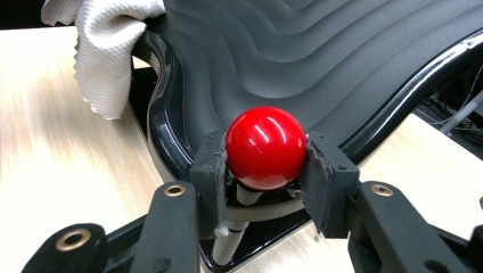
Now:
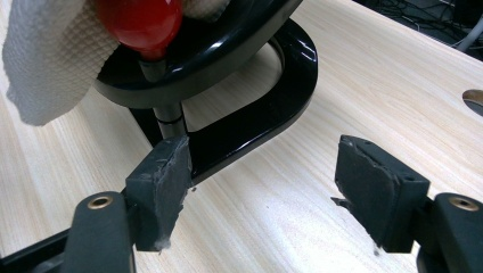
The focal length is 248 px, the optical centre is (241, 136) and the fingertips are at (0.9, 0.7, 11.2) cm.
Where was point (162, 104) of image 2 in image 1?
[240, 219]
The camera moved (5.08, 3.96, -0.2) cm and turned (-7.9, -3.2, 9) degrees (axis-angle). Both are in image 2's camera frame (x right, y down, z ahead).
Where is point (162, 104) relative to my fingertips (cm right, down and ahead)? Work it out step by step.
Match in image 1: (240, 219)
Lens distortion: small
Without the rotation = (240, 219) rotated by (7.9, 3.2, -9) degrees = (264, 181)
Disparity in x = 264 − 162 = 102 px
Pixels from centre = 264 − 241 = 23 px
Depth = (focal length × move right − pixels from centre × move ahead) ÷ disparity = (248 × 5.08 − 23 × (-0.2)) ÷ 102 = (1259.84 − (-4.6)) ÷ 102 = 1264.44 ÷ 102 = 12.4 cm
Right of the camera = (x − centre x) × depth ÷ focal length = (162 − 241) × 12.4 ÷ 248 = -4.0 cm
Down from the camera = (y − centre y) × depth ÷ focal length = (104 − 136) × 12.4 ÷ 248 = -1.6 cm
Offset = (right, down, depth) − fingertips = (-4.0, -1.6, 12.4) − (0.9, 0.7, 11.2) = (-4.9, -2.3, 1.2) cm
Between the fingers? no
